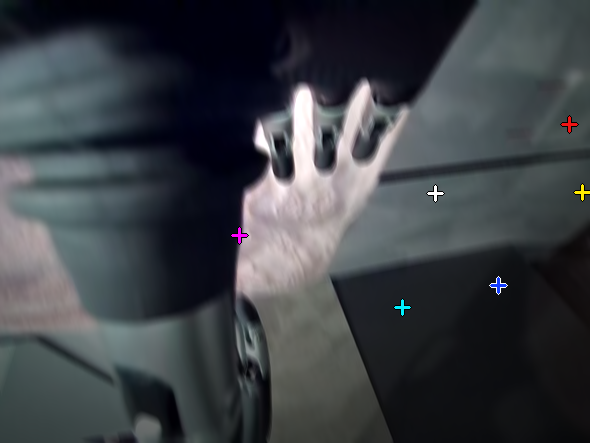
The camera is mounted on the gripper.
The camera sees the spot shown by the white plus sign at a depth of 36 cm.
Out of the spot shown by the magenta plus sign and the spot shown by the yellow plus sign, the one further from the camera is the spot shown by the yellow plus sign.
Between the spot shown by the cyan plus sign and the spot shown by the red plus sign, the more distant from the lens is the spot shown by the cyan plus sign.
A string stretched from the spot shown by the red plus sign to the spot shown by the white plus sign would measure 17 cm.
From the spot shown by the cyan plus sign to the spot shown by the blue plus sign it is 22 cm.
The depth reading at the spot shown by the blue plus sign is 53 cm.
